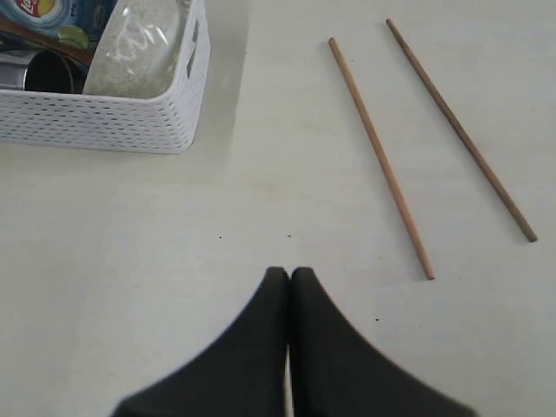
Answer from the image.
Question: Which is the more faraway one, the point at 430,26 or the point at 239,293?
Answer: the point at 430,26

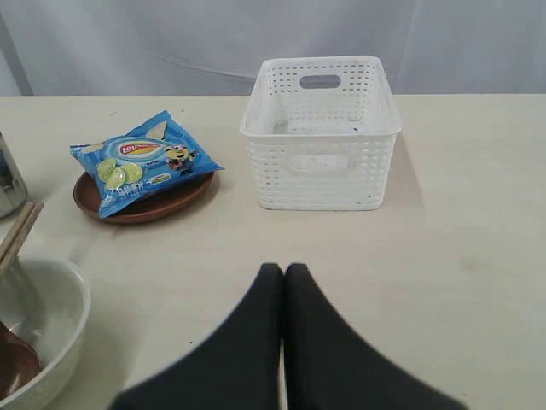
Question: Which is the more faraway one, the point at 337,220 or the point at 217,138?
Answer: the point at 217,138

